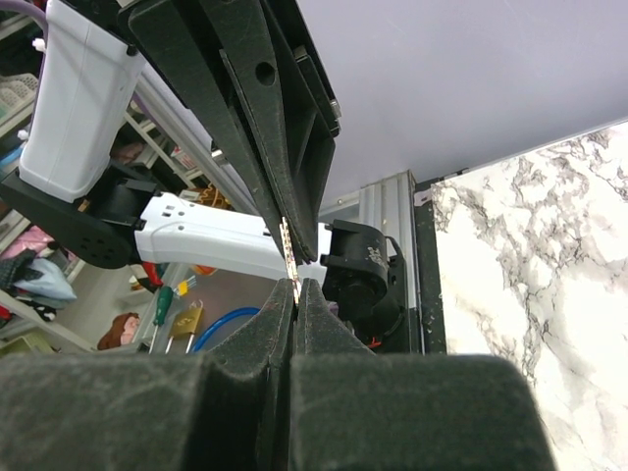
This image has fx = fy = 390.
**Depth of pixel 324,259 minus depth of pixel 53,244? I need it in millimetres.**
About -1376 millimeters

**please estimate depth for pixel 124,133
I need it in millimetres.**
About 2590 millimeters

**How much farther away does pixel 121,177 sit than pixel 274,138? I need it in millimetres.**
About 235 millimeters

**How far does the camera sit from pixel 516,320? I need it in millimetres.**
About 405 millimeters

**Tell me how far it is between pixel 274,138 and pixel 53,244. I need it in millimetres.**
About 2002 millimeters

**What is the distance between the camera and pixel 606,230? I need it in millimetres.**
About 419 millimeters

